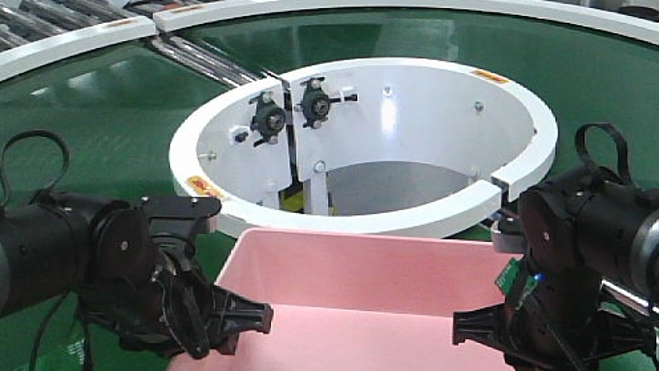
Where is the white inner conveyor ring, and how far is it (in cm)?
(344, 148), 140.2 cm
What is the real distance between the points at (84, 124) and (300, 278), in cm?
70.1
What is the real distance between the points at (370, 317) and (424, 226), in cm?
15.0
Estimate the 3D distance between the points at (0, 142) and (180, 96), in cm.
32.4
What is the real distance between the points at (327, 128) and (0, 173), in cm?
58.5
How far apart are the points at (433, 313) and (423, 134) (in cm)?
69.9
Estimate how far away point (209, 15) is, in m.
1.688
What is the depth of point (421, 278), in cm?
71.8
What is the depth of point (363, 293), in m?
0.735
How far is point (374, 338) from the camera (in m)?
0.706
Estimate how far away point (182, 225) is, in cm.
54.5
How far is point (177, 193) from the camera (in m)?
0.969
